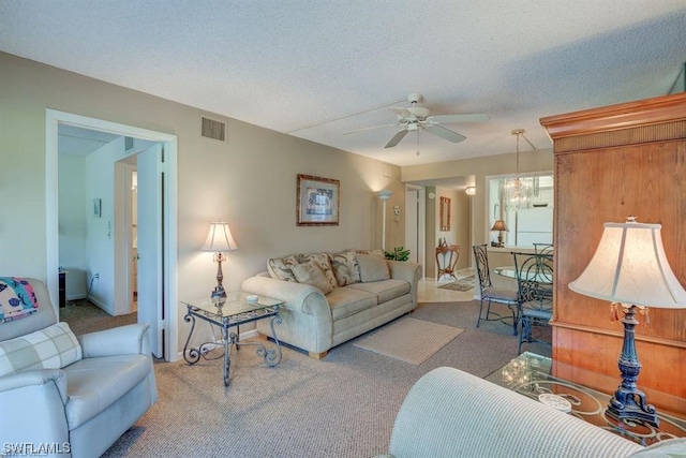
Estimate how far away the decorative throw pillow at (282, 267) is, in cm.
368.8
